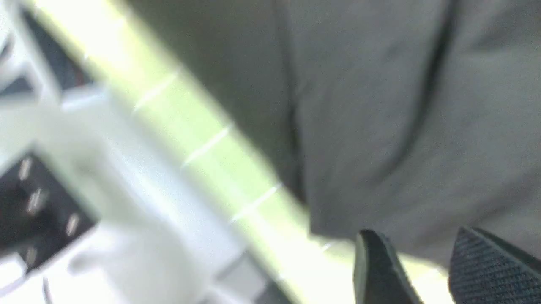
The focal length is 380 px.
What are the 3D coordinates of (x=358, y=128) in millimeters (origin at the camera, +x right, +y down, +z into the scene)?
(49, -18, 234)

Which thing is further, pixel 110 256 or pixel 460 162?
pixel 110 256

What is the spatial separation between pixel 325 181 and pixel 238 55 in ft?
0.313

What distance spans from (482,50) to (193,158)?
0.185 metres

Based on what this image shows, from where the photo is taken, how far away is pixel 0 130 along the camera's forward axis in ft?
1.390

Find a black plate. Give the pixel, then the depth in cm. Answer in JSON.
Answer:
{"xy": [37, 202], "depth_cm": 26.0}

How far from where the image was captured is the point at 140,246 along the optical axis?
1.262ft

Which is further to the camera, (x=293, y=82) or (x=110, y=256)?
(x=110, y=256)

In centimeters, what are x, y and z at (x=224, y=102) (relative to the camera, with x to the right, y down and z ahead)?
(-3.4, -3.5, 24.2)

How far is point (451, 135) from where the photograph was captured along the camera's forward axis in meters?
0.228

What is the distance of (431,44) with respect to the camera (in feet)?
0.743

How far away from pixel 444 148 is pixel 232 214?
0.135m

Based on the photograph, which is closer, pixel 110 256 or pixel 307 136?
pixel 307 136

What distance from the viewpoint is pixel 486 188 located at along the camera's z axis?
8.96 inches

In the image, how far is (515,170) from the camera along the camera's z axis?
225 mm

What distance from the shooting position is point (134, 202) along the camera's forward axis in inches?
16.63

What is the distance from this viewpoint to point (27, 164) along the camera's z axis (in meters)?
0.260

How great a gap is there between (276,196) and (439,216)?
0.326 feet
